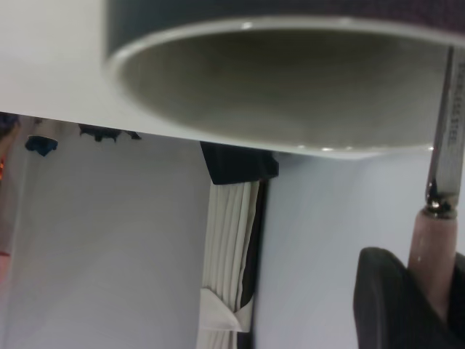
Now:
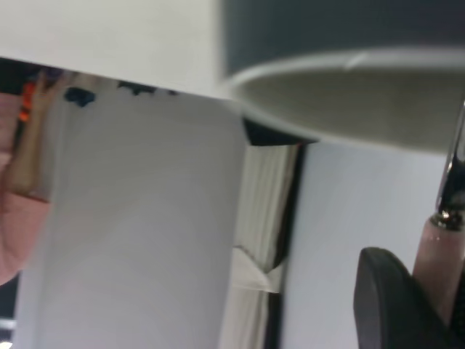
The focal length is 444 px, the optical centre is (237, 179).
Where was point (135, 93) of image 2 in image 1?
[98, 139]
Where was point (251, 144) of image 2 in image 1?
[215, 182]
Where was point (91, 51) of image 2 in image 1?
[45, 94]
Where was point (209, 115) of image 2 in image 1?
[173, 157]
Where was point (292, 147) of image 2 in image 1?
[255, 184]
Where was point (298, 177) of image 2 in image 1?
[261, 214]
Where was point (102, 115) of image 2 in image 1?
[64, 162]
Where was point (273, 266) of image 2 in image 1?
[241, 305]
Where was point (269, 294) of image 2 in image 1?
[239, 335]
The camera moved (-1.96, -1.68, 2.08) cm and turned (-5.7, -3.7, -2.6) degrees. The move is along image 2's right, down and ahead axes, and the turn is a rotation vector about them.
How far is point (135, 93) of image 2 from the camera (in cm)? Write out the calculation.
Match in image 1: (98, 139)
Lens distortion: small
Without the rotation = (98, 139) rotated by (5.7, 3.7, 2.6) degrees = (130, 89)
Parallax in x = 130 − 135 = -5 px, too small to triangulate
Estimated depth ≈ 149.3 cm
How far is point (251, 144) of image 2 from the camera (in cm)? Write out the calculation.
Match in image 1: (215, 182)
Lens distortion: small
Without the rotation = (215, 182) rotated by (5.7, 3.7, 2.6) degrees = (245, 137)
Parallax in y = 137 − 144 = -7 px, too small to triangulate
Estimated depth ≈ 128.5 cm
